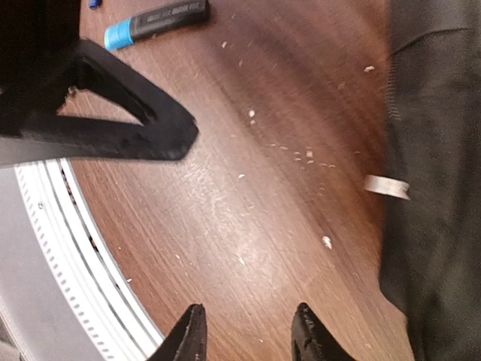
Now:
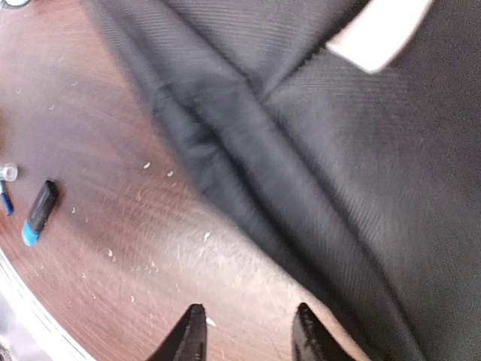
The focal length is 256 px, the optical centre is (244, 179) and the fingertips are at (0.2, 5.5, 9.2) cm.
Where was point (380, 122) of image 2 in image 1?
out of view
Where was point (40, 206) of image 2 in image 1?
[177, 15]
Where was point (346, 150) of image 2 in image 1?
out of view
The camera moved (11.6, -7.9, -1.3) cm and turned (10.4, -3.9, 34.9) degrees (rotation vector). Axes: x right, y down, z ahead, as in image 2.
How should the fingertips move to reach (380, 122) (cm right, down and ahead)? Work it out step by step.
In image 1: out of view, so can't triangulate
Estimated depth ≈ 12.6 cm
Right of the camera ≈ 7.6 cm
Down from the camera ≈ -3.1 cm
From the fingertips = (right, down, depth) − fingertips = (7.6, -3.1, 12.6) − (0.2, 5.5, 9.2) = (7.4, -8.6, 3.4) cm
Would the fingertips close on that exact spot? no
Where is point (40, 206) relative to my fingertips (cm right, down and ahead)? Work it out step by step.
In image 1: (177, 15)
Lens distortion: too large to triangulate
Estimated depth ≈ 21.3 cm
Right of the camera ≈ -21.9 cm
Down from the camera ≈ 2.9 cm
From the fingertips = (right, down, depth) − fingertips = (-21.9, 2.9, 21.3) − (0.2, 5.5, 9.2) = (-22.1, -2.6, 12.1) cm
Would the fingertips close on that exact spot? no
